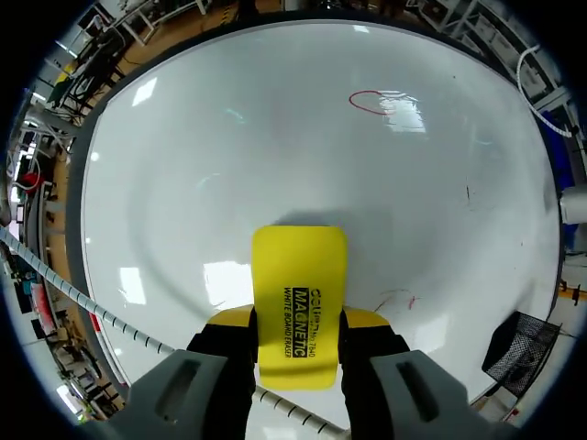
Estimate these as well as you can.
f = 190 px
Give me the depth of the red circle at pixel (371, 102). Roughly 12.6 centimetres
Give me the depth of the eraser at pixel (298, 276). Roughly 8.8 centimetres
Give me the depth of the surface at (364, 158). Roughly 12.5 centimetres
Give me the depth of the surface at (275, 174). Roughly 12.7 centimetres
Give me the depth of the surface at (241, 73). Roughly 13.3 centimetres
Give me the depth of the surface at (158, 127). Roughly 13.4 centimetres
